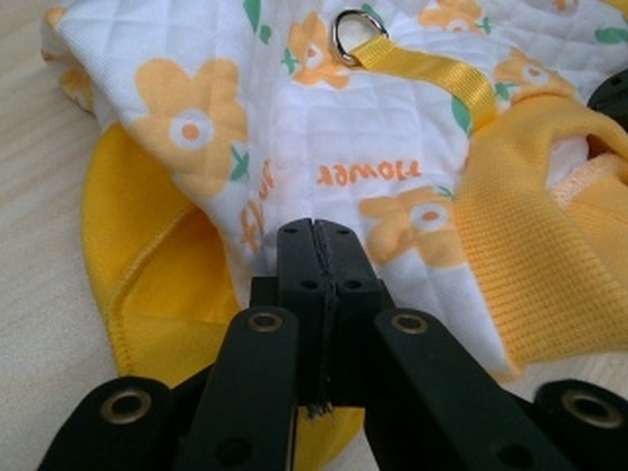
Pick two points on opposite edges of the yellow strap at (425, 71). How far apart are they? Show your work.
True size ≈ 4.5 cm
Opposite edges: (371, 41), (495, 109)
Size in the image = √((495 − 371)² + (109 − 41)²) = 141 px
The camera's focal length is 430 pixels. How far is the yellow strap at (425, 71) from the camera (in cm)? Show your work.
Distance = focal length × true size ÷ size in the image = 430 × 4.5 ÷ 141 = 13.7 cm
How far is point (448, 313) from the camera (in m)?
0.087
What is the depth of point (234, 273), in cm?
9.6
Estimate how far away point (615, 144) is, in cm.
12.3
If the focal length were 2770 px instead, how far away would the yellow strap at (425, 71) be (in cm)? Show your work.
Distance = focal length × true size ÷ size in the image = 2770 × 4.5 ÷ 141 = 88.4 cm
